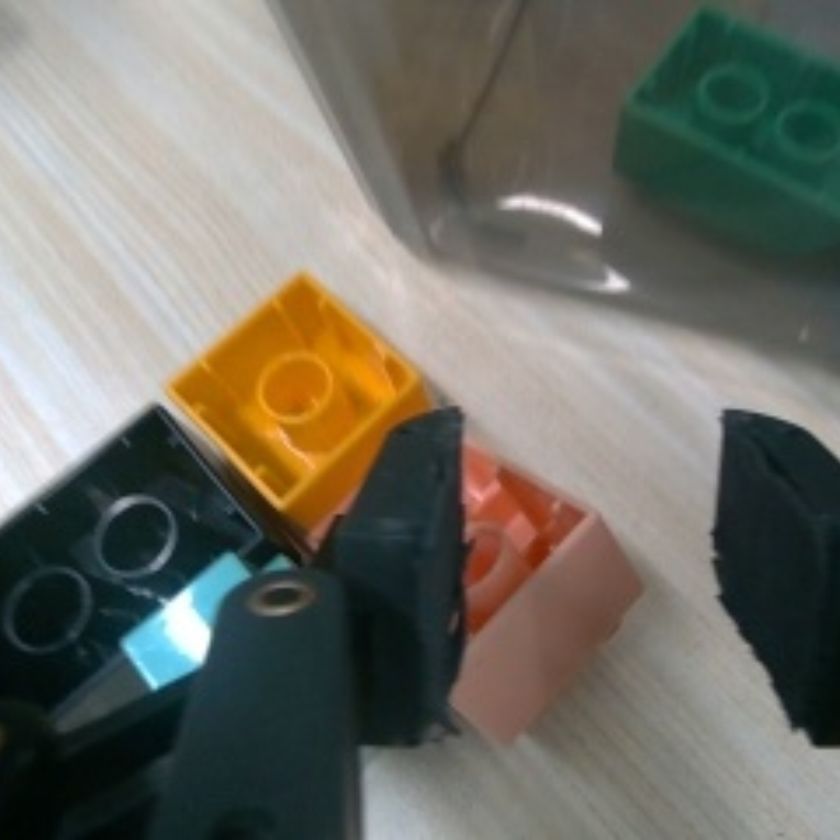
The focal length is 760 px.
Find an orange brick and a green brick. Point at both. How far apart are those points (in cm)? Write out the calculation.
Orange brick: pixel (295, 397), depth ≈ 13.2 cm
Green brick: pixel (768, 120), depth ≈ 14.2 cm
Gap across the image ≈ 10.0 cm
Depth gap = 14.2 - 13.2 = 1.0 cm
Straight-line distance = sqrt(gap across the image^2 + depth gap^2) = sqrt(10.0^2 + 1.0^2) = 10.0 cm
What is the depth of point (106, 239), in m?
0.167
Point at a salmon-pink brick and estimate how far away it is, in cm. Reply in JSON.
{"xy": [540, 593], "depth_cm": 10.3}
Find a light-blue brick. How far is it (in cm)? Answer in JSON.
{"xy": [180, 628], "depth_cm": 10.4}
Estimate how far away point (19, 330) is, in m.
0.159
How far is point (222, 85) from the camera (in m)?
0.184
